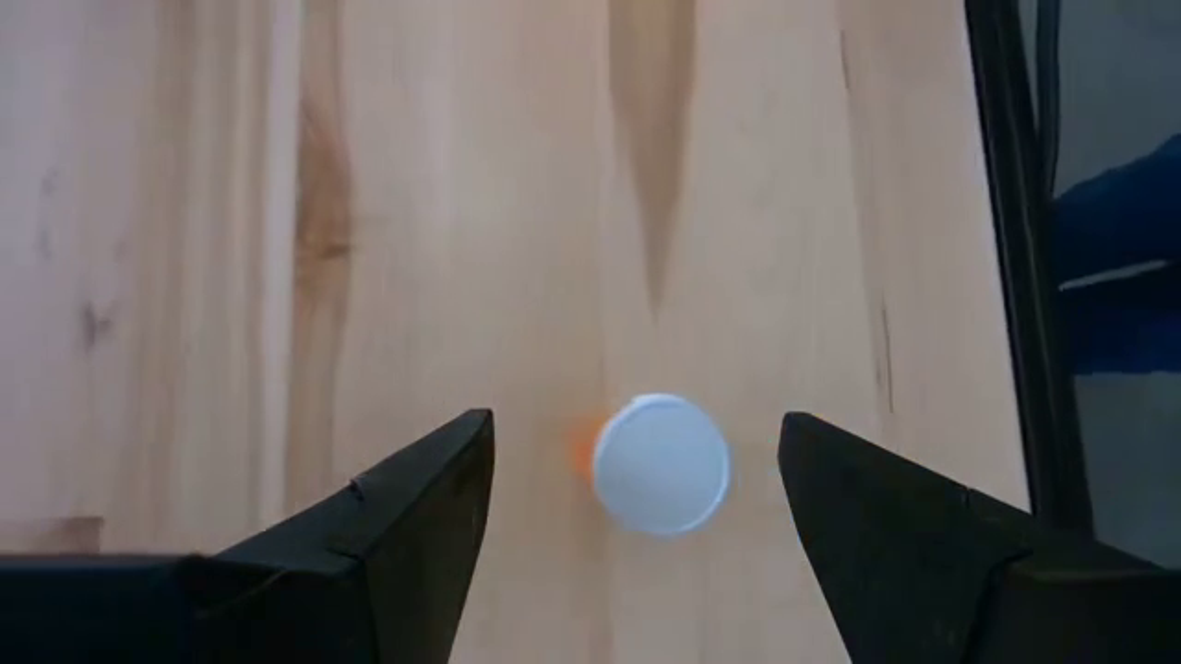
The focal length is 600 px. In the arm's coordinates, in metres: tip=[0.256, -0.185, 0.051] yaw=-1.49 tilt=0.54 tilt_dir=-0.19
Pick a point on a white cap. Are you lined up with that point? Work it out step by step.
White cap: pixel (659, 463)
Going straight down, the gripper lands at: (642, 440)
Error right in the picture ~ 0.004 m
Error up in the picture ~ -0.004 m
Picture right, in the arm's axes = (cos(yaw), sin(yaw)) = (cos(-1.49), sin(-1.49)) = (0.081, -0.997)
Picture up, in the arm's axes = (-sin(yaw), cos(yaw)) = (0.997, 0.081)
Move = error right * picture right + error up * picture up = 0.004 * (0.081, -0.997) + (-0.004) * (0.997, 0.081) = (-0.004, -0.004) m
Target = tip + move = (0.256, -0.185) + (-0.004, -0.004) = (0.252, -0.189) m
Distance to move = sqrt((-0.004)**2 + (-0.004)**2) = 0.006 m
Lined up (within 0.02 m)? 0.006 < 0.02, so yes
